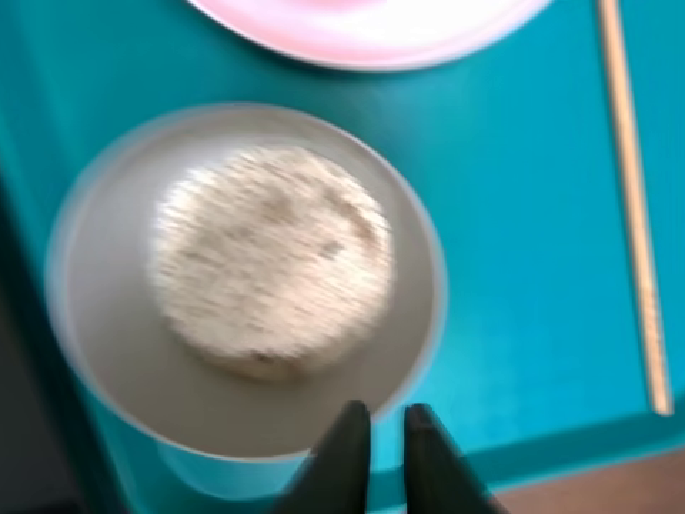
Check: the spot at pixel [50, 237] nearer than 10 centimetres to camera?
No.
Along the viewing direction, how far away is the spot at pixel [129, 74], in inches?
7.0 inches.
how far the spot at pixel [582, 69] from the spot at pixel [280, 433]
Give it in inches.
7.4 inches.
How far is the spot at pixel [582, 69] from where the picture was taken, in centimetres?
18.2 centimetres.
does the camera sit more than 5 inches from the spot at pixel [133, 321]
Yes.
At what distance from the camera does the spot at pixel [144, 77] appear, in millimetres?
177 millimetres.
